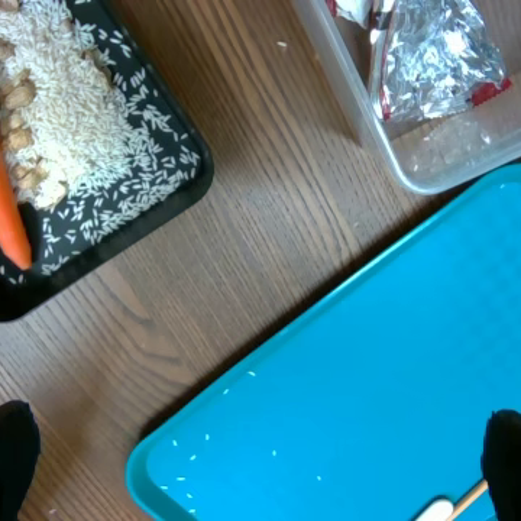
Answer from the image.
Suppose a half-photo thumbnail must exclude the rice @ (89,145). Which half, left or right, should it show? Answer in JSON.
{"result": "right"}
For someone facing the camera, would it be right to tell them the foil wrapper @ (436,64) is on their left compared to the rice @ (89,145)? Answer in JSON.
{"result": "yes"}
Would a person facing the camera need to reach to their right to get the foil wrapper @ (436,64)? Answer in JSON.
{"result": "no"}
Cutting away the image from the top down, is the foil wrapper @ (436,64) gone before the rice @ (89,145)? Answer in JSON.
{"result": "yes"}
